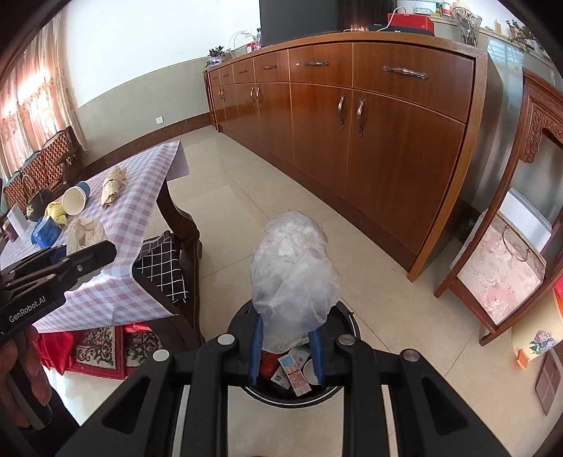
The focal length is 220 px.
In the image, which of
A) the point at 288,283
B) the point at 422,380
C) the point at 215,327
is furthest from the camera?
the point at 215,327

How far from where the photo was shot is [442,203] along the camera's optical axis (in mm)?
475

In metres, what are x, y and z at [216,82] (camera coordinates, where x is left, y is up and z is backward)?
(0.626, 1.501, -1.543)

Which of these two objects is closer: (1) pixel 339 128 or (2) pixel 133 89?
(1) pixel 339 128

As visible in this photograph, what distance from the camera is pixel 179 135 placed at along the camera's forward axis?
231.3 centimetres

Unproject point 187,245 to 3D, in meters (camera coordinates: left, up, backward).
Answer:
(0.362, -0.010, -0.756)

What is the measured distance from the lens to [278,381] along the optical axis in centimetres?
46.6

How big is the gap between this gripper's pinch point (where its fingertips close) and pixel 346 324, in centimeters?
30.1

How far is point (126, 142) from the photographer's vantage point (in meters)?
1.97

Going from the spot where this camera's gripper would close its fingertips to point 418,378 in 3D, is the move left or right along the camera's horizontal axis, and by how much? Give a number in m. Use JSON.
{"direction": "right", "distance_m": 0.043}

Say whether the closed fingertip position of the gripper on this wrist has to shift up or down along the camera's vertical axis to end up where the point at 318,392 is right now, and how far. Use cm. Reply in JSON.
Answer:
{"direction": "down", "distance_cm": 30.9}

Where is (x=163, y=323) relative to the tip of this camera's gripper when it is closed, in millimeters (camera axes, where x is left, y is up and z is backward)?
(257, -137, -257)

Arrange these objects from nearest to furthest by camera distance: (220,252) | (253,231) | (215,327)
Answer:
(215,327), (220,252), (253,231)

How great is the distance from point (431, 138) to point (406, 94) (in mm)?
138

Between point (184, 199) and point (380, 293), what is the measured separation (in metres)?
1.12

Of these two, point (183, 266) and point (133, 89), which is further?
point (133, 89)

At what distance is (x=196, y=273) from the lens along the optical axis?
0.67m

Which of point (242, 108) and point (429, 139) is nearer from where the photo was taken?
point (429, 139)

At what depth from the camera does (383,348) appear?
53.7 centimetres

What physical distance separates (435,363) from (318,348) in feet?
2.23

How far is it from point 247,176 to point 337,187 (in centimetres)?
64.0

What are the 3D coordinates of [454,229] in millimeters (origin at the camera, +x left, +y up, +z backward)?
(-679, 53, -663)

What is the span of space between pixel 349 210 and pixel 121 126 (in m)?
2.78

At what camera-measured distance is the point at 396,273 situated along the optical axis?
718 millimetres

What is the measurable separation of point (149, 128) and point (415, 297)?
304.1cm

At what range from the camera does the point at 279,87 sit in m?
0.86

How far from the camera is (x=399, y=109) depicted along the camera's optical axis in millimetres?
451
